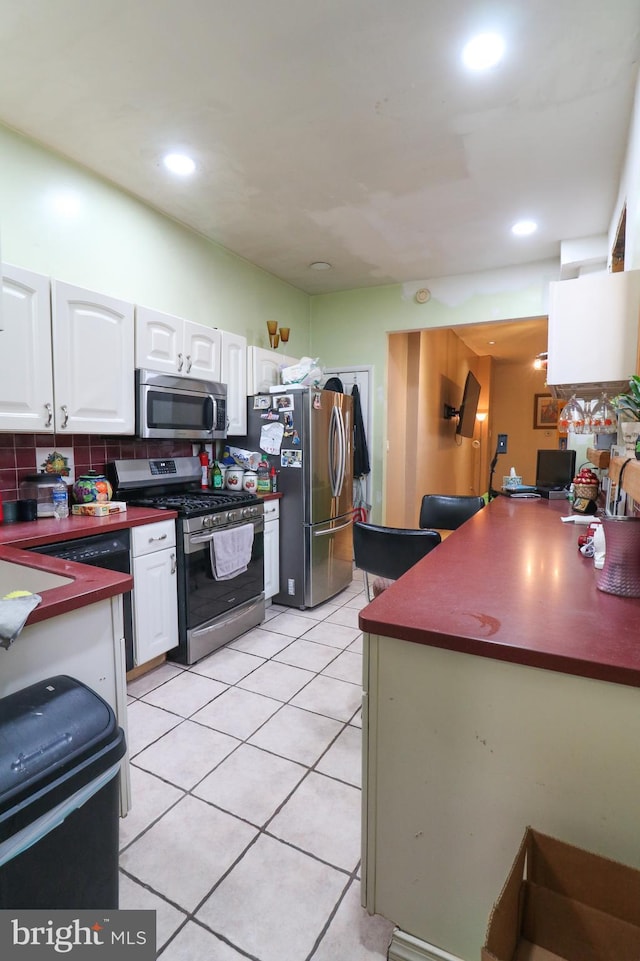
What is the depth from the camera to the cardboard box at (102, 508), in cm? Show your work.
Edges: (71, 512), (126, 507)
Real size across the line of sight ≈ 29.2 cm
Size in pixels = √((126 - 71)² + (512 - 507)²) = 55 px
Focal length ≈ 450 px
Depth = focal length × real size / size in pixels = 450 × 29.2 / 55 = 238.9 cm
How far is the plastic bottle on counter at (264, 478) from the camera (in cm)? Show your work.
Edges: (264, 458), (264, 494)
Real size across the line of sight ≈ 27.3 cm
Size in pixels = 494 - 458 = 36 px
Depth = focal length × real size / size in pixels = 450 × 27.3 / 36 = 341.2 cm
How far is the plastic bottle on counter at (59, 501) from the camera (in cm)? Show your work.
Edges: (60, 478), (63, 518)
Real size across the line of sight ≈ 20.6 cm
Size in pixels = √((63 - 60)² + (518 - 478)²) = 40 px
Depth = focal length × real size / size in pixels = 450 × 20.6 / 40 = 231.8 cm
